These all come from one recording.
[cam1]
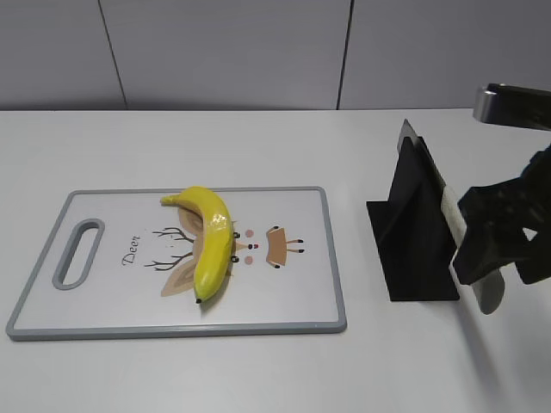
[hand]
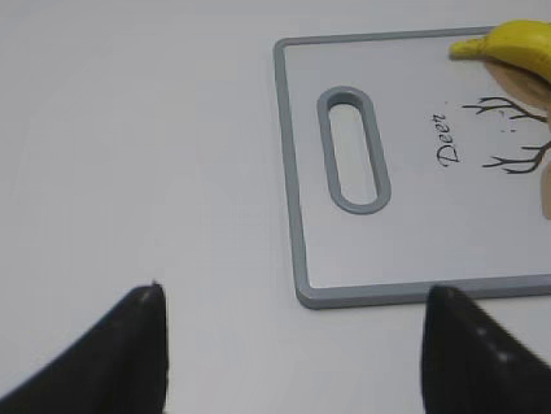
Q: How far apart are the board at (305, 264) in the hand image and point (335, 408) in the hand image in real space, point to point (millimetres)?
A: 84 millimetres
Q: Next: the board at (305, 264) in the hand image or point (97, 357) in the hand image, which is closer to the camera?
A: point (97, 357) in the hand image
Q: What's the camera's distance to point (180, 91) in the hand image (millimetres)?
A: 477 millimetres
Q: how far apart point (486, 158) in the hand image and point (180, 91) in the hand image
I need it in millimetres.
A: 227 millimetres
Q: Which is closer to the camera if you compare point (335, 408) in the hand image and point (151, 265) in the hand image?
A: point (335, 408) in the hand image
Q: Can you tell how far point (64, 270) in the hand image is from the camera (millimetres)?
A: 393 millimetres
